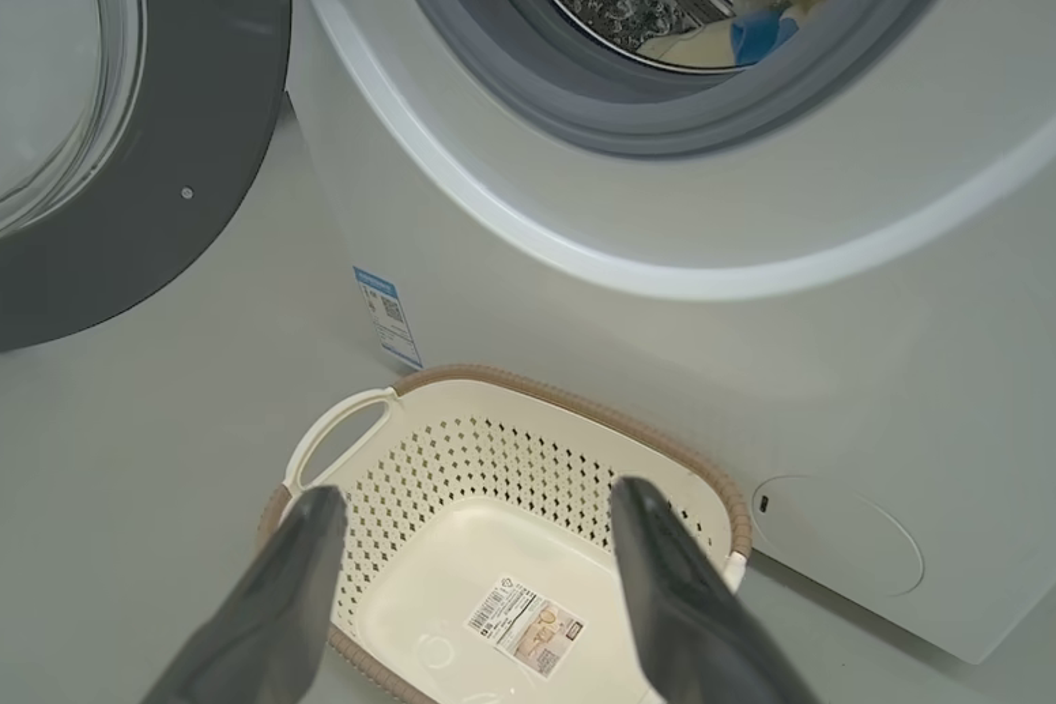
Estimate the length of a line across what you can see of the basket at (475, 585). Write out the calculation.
True size: about 22.9 cm
Endpoints: (404, 703), (587, 402)
Size in the image = sqrt((587 - 404)^2 + (703 - 402)^2) = 352 px
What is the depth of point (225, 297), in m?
0.907
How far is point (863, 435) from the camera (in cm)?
35.2
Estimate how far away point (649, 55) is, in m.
0.458
